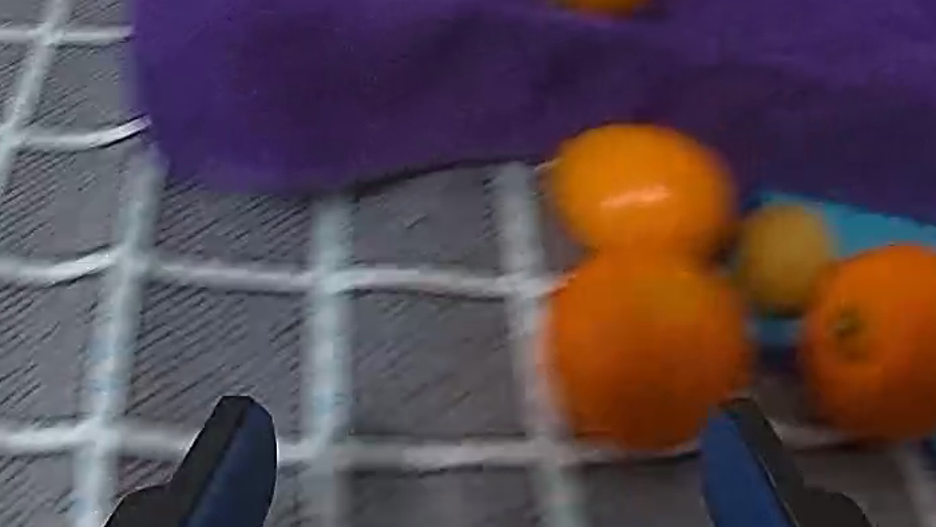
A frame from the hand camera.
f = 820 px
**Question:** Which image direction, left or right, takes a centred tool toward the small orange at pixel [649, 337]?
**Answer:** right

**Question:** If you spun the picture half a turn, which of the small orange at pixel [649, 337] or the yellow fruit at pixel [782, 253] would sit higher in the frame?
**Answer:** the small orange

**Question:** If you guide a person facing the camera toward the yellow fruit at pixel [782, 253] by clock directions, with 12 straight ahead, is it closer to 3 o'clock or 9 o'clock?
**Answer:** 9 o'clock

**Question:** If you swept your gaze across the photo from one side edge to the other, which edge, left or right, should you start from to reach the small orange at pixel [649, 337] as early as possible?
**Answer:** right

